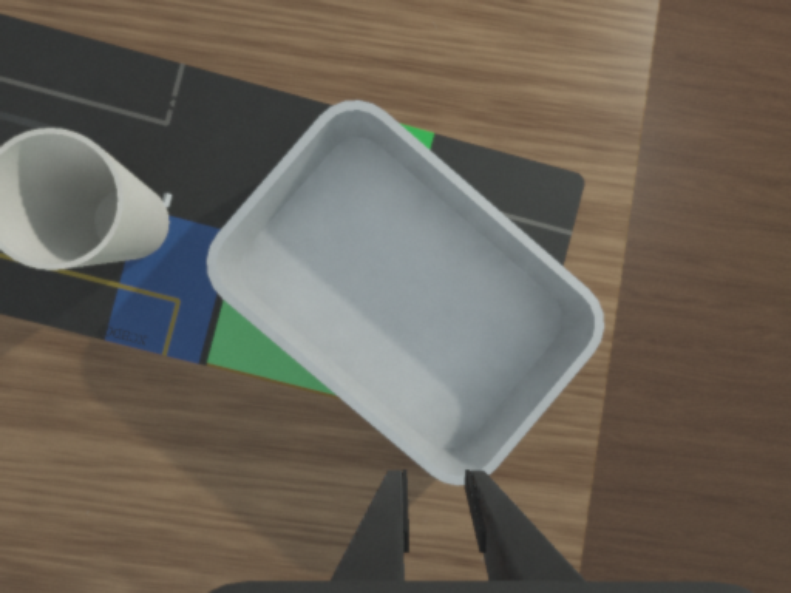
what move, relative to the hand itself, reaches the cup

23.8 centimeters to the left, 6.7 centimeters up, 25.6 centimeters forward

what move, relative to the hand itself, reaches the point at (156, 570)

19.4 centimeters to the left, 21.1 centimeters down, 24.1 centimeters forward

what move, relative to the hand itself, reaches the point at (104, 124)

23.2 centimeters to the left, 12.6 centimeters up, 29.6 centimeters forward

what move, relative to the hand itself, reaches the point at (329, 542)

6.2 centimeters to the left, 19.3 centimeters down, 25.0 centimeters forward

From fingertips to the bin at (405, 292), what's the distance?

28.1 centimeters

